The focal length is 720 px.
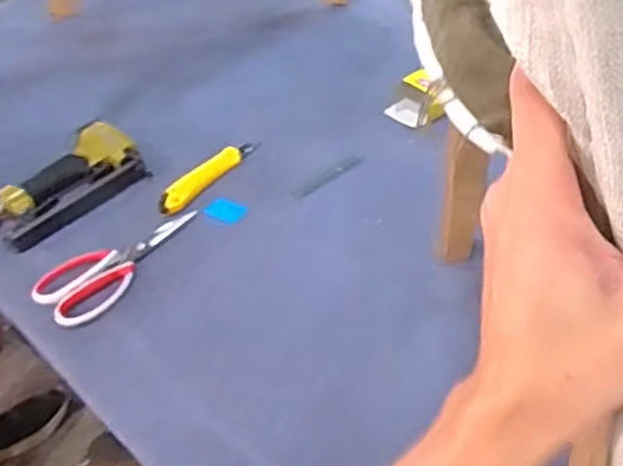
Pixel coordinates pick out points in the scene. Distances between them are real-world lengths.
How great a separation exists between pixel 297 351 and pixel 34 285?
1.171 ft

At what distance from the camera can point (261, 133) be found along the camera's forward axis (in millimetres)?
1080

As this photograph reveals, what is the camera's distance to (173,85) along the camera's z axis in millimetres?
1252

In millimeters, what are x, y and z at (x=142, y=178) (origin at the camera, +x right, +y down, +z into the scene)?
(-220, -80, 1031)

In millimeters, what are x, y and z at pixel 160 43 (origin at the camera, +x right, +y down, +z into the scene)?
(-265, -347, 1332)

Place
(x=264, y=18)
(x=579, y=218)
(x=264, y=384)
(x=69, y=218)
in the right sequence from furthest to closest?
(x=264, y=18) → (x=69, y=218) → (x=264, y=384) → (x=579, y=218)

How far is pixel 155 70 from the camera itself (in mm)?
1290

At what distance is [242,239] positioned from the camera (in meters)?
0.89

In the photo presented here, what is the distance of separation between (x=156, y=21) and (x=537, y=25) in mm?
1272

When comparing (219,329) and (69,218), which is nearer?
(219,329)

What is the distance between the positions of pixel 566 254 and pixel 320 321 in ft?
1.80

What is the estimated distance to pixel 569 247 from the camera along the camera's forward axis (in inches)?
9.41

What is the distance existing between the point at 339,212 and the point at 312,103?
12.16 inches

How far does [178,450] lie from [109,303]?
0.767ft

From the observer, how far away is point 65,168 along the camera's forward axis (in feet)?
3.53

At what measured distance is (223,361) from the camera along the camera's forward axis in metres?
0.76

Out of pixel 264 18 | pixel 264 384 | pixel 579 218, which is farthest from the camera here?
pixel 264 18

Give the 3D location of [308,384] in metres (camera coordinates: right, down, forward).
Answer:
(0.002, 0.143, 0.734)

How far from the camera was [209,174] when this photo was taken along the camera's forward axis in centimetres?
100.7

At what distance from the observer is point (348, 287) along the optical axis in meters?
0.80

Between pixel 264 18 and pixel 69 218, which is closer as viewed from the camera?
pixel 69 218

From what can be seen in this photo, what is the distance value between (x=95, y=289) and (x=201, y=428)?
0.25m

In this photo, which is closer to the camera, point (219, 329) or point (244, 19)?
point (219, 329)
